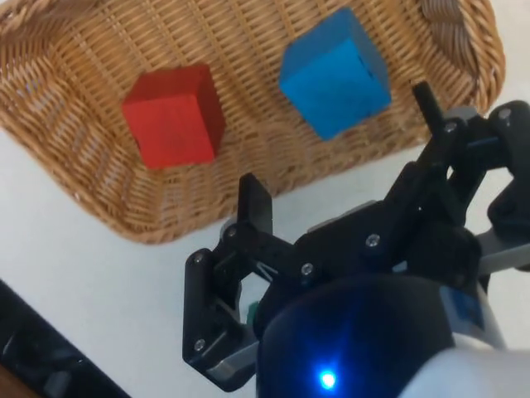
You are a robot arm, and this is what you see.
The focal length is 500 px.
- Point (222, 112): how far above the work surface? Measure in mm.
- 16 millimeters
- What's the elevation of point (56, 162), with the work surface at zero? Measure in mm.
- 59 millimeters
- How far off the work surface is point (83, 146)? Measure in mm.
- 36 millimeters
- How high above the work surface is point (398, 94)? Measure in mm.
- 22 millimeters
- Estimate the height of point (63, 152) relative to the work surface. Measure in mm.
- 50 millimeters
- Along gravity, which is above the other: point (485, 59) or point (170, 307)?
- Point (485, 59)
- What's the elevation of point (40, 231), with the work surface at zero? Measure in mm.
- 0 millimeters
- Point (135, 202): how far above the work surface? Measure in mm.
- 37 millimeters
